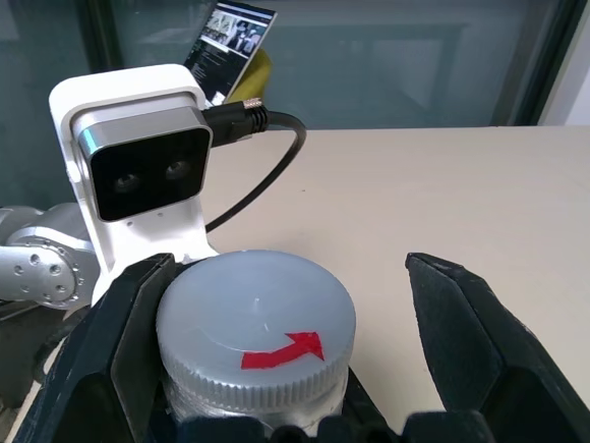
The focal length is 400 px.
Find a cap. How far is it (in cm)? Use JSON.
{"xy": [256, 294], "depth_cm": 10.9}
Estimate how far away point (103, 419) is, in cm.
7.7
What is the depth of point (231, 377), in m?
0.089
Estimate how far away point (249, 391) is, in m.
0.088
